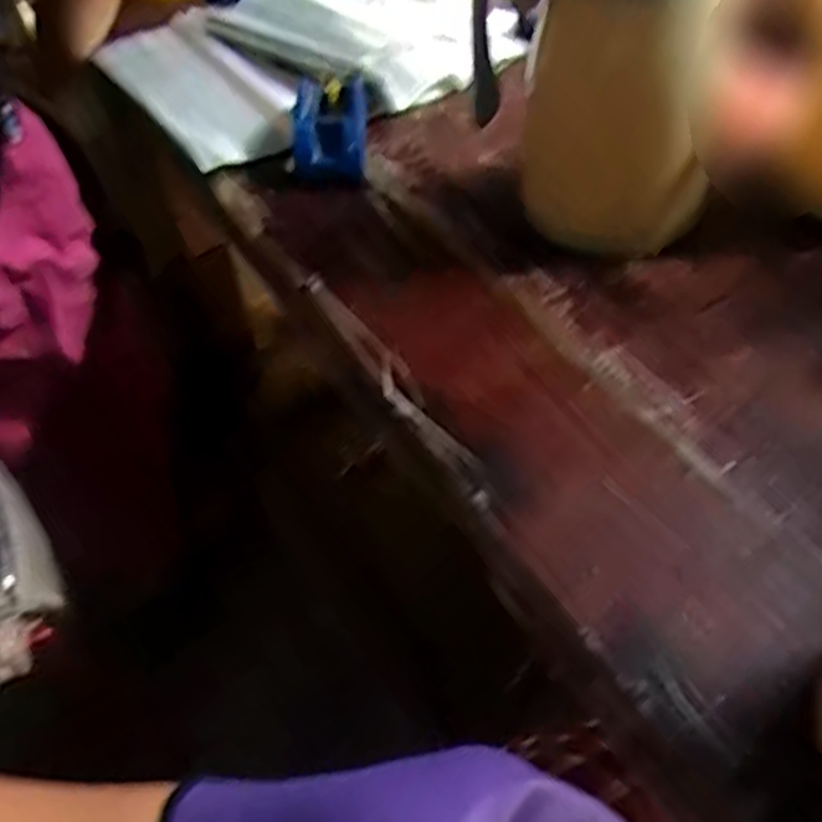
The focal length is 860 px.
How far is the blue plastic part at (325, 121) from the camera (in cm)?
71.4
